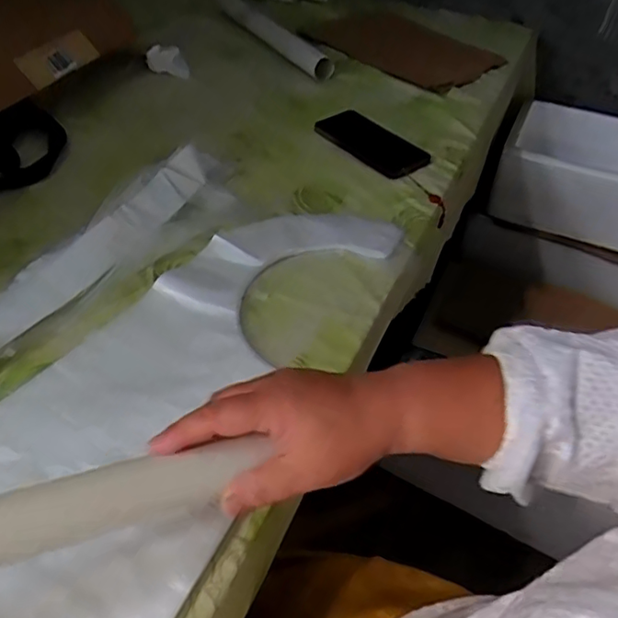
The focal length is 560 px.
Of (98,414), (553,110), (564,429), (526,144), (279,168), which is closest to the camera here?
(564,429)

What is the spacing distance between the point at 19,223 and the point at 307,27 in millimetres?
727

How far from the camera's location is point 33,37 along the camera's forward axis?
0.827 metres

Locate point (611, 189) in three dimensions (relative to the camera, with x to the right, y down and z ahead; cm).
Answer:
(56.7, -22.4, 105.9)

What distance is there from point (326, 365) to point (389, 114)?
0.468m

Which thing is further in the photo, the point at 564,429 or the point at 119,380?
the point at 119,380

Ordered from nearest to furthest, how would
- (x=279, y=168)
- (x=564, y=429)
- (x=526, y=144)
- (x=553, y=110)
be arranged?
(x=564, y=429) → (x=279, y=168) → (x=553, y=110) → (x=526, y=144)

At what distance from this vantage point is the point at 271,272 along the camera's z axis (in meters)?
0.599

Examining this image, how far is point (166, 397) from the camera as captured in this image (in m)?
0.475

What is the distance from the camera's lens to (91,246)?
0.582 m

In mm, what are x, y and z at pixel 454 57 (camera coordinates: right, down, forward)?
(253, -436, 977)

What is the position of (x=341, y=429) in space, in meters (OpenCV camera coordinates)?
(0.021, 0.076, 0.355)

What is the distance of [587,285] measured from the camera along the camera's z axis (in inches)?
47.55

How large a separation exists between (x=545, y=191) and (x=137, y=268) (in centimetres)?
83.4

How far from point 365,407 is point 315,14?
93.6cm

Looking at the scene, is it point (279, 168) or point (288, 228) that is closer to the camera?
point (288, 228)

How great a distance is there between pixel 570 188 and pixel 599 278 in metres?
0.220

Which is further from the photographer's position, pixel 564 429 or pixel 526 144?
pixel 526 144

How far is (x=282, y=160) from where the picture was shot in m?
0.763

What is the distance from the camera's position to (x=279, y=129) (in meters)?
0.799

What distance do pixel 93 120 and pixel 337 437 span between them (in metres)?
0.649

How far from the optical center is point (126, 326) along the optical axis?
0.530m

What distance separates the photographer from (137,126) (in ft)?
2.565
